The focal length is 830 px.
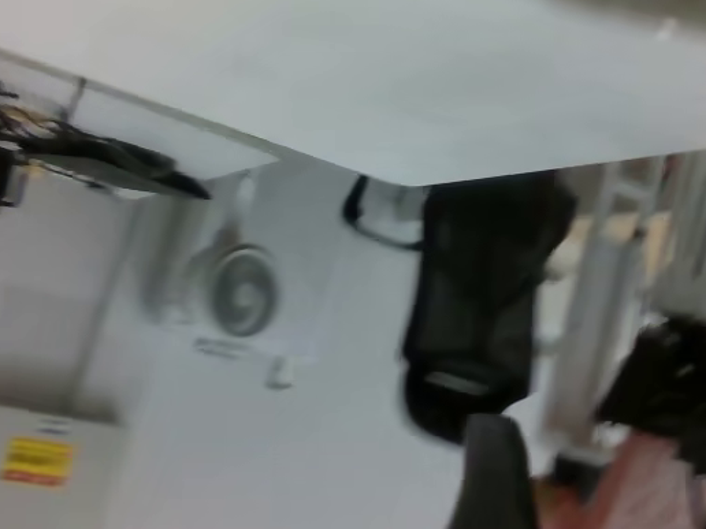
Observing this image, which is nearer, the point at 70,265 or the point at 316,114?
the point at 316,114

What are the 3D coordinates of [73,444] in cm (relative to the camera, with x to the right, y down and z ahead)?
(-87.0, 56.3, 264.7)

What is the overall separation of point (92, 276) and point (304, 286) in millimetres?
674

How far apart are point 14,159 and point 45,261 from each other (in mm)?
856

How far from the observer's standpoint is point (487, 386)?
7.703 feet

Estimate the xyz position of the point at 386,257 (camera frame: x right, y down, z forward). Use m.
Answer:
(0.120, -0.024, 2.960)

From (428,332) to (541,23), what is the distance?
6.728ft

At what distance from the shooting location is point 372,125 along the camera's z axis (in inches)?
22.06

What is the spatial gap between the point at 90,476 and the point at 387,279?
116.3 cm

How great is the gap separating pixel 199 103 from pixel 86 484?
2.298 m

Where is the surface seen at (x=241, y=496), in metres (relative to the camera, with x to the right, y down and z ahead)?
(-0.371, 0.777, 2.817)

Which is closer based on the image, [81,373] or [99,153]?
[99,153]

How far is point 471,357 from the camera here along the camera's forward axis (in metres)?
2.309

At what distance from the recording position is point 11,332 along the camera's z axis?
8.575 ft

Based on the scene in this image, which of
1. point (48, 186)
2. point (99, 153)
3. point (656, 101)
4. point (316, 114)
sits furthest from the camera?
point (48, 186)

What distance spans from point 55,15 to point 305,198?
2227 mm

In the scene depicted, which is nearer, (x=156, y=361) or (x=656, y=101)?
(x=656, y=101)

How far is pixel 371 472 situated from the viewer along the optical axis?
2.956 meters

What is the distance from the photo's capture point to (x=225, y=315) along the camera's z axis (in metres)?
2.487

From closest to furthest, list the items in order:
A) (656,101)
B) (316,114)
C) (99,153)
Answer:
(656,101) → (316,114) → (99,153)

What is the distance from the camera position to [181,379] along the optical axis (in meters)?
2.765

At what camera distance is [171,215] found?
2763mm

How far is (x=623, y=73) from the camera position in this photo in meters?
0.367
